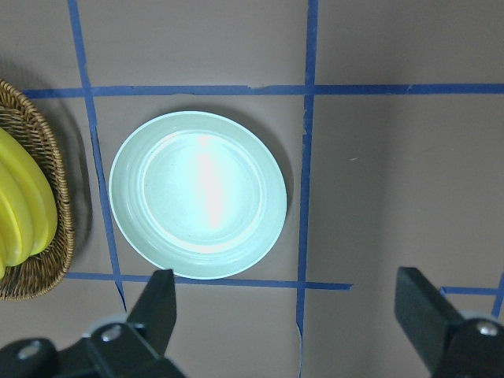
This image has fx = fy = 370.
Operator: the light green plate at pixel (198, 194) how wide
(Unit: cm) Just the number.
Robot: 19.6
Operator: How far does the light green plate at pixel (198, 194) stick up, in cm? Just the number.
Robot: 2.4
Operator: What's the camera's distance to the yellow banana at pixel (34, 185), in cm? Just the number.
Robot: 39.6
